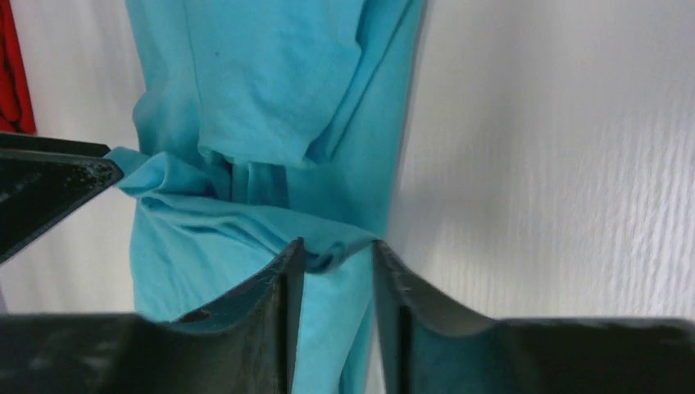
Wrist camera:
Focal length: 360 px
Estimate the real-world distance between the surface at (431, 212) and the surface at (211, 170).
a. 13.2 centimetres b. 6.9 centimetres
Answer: a
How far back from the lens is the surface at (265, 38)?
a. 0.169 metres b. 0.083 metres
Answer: a
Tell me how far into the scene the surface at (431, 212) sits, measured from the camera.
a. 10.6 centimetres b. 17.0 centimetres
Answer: b
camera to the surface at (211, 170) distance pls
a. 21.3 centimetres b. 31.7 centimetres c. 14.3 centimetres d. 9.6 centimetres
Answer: a
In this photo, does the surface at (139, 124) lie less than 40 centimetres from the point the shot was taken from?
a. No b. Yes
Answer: b
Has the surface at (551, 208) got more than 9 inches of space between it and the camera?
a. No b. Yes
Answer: a
